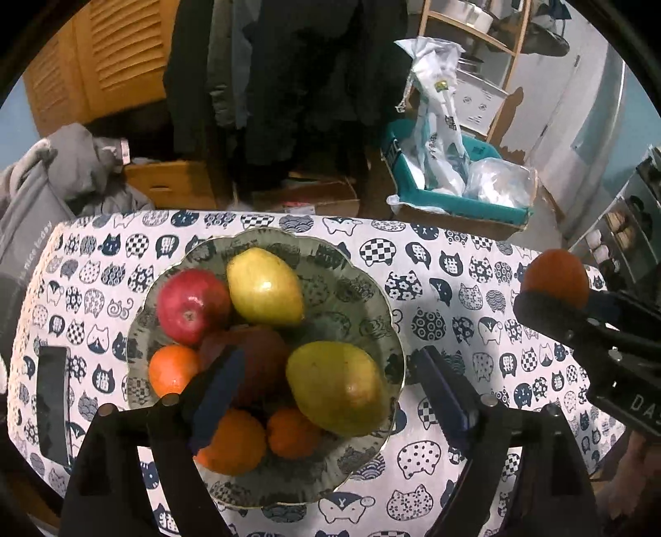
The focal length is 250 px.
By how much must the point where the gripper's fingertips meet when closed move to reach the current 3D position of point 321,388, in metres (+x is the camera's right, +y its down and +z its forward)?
(-0.004, 0.034, 0.017)

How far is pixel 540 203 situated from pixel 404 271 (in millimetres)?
1664

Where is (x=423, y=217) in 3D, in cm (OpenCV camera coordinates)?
(18.1, -11.7, 45.3)

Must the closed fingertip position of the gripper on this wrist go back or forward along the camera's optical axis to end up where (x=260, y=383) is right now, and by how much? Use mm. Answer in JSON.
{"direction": "forward", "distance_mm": 36}

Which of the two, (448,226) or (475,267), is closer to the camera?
(475,267)

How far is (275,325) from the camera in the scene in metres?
0.214

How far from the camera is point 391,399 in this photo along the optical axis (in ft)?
0.540

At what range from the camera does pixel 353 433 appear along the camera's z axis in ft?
0.484

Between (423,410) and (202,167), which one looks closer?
(423,410)

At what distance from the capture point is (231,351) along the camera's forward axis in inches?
3.99

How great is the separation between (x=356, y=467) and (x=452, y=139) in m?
0.532

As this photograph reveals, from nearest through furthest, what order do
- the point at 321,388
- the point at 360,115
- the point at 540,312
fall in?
the point at 540,312 < the point at 321,388 < the point at 360,115

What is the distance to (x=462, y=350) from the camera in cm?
23.9

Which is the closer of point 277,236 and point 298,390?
point 298,390

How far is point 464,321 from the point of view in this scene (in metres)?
0.262

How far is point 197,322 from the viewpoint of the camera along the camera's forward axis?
18.4cm

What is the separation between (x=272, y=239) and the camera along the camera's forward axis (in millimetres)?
250

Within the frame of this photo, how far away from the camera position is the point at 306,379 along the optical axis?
15.3 centimetres

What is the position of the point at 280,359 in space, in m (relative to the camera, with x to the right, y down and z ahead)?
(-0.036, 0.060, 0.178)

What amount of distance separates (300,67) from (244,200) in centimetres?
53.7

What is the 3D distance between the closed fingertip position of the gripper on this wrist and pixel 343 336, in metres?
0.113

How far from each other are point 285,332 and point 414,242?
18.0 cm

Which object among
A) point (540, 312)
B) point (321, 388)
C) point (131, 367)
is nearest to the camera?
point (540, 312)

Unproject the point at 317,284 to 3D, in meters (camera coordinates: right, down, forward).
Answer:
(-0.012, 0.006, 0.266)

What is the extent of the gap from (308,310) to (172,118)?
19.43 inches

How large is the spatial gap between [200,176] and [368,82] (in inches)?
19.91

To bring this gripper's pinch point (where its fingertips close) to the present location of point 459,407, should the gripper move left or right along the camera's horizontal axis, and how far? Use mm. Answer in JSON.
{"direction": "right", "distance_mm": 44}
